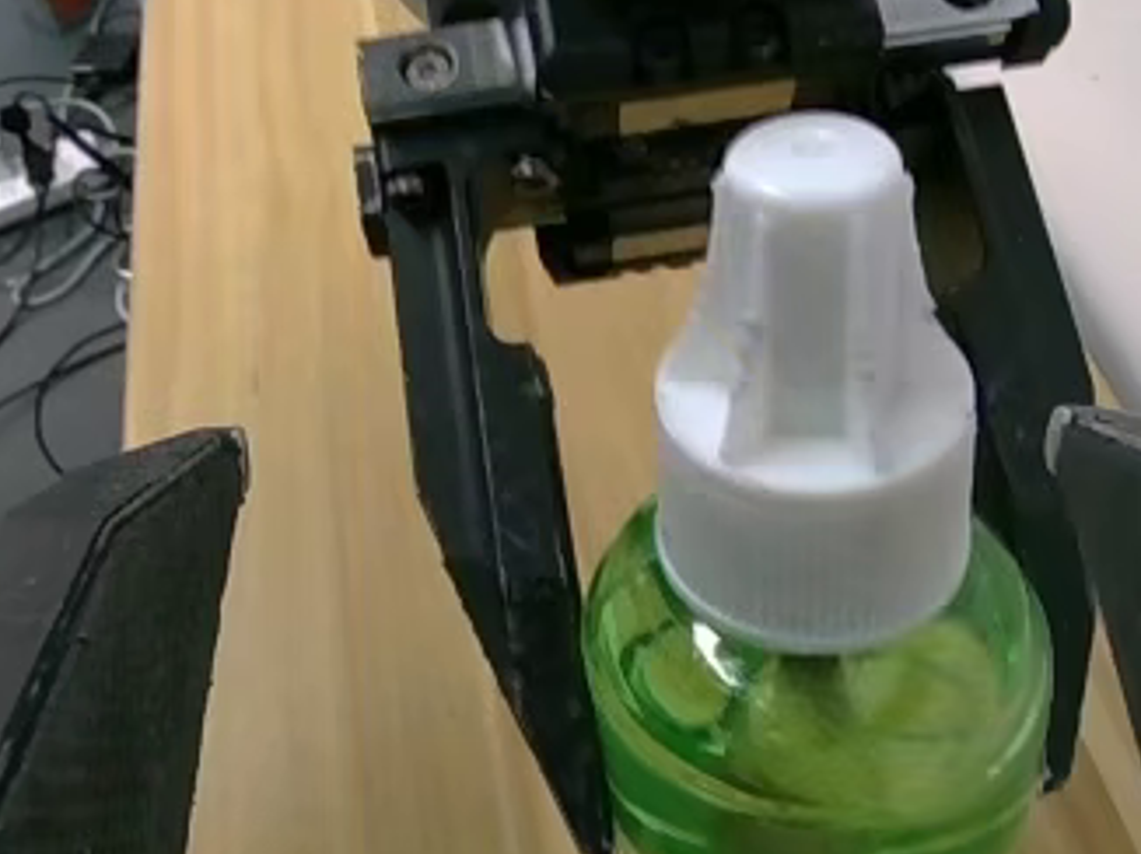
Does the white cap have a width larger than 0.01 m? Yes or no?
yes
Length of the white cap (longest side)? In meters, please.
0.042 m
